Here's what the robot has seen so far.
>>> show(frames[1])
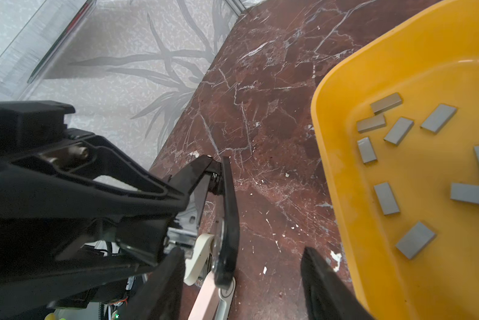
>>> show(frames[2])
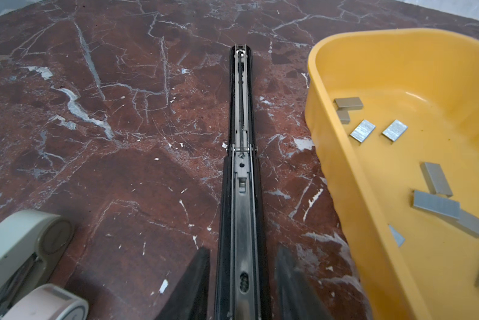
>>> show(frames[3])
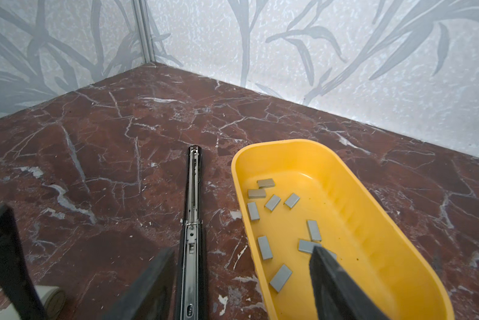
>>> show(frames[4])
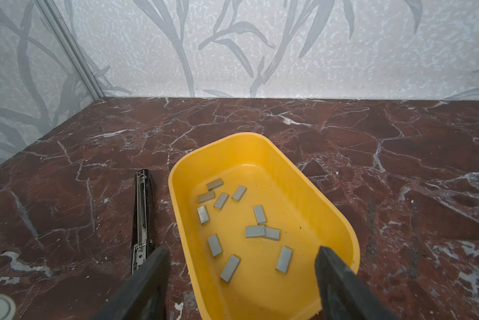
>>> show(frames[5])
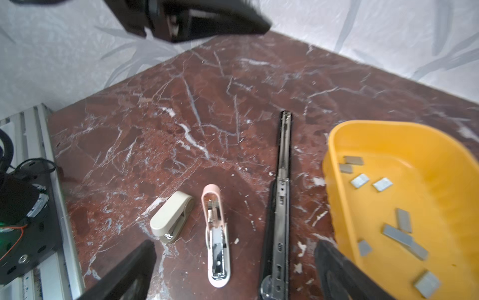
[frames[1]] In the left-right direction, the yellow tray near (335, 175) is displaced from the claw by 8.4 centimetres right.
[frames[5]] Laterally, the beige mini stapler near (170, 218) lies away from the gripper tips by 7.9 centimetres left.
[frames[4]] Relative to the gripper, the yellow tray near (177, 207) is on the left.
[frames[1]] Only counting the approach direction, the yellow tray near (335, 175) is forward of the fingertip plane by 8.2 centimetres.
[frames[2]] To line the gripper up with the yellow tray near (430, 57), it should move 18.9 centimetres right and 6.3 centimetres up.
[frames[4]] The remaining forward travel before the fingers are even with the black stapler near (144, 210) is 17.4 centimetres.
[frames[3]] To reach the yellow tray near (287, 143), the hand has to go right.
